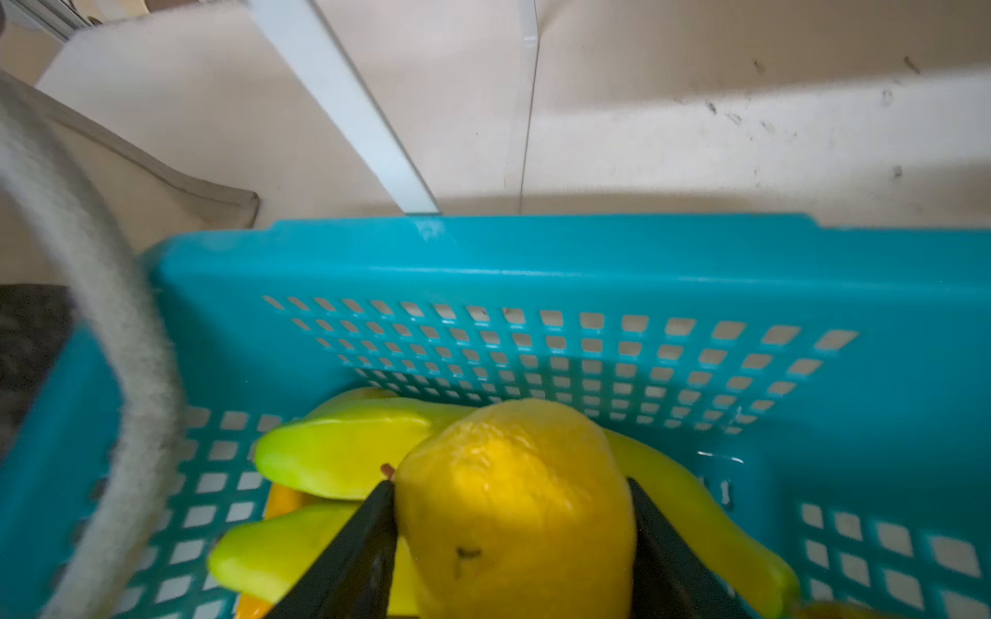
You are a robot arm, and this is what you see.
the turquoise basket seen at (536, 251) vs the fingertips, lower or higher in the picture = higher
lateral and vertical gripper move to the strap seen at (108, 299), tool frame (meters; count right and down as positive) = [-0.113, -0.043]
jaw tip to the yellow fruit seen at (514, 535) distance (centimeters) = 2.6
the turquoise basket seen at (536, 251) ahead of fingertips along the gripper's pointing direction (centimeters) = 1.6
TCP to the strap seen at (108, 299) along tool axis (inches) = 1.1
